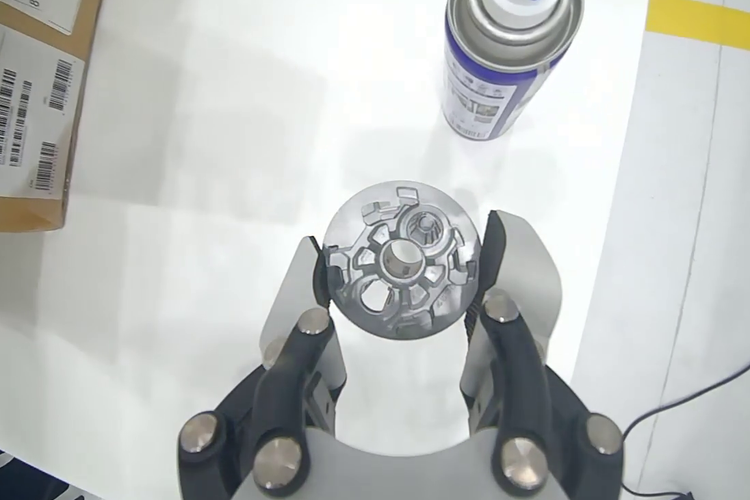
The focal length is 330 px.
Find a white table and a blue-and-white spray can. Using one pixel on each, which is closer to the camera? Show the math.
White table: pixel (262, 31), depth ≈ 20.5 cm
Blue-and-white spray can: pixel (497, 67), depth ≈ 10.0 cm
Compare the depths: 10.0 < 20.5
Answer: blue-and-white spray can
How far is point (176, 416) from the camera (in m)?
0.233
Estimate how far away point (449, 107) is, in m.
0.166
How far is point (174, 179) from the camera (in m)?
0.218
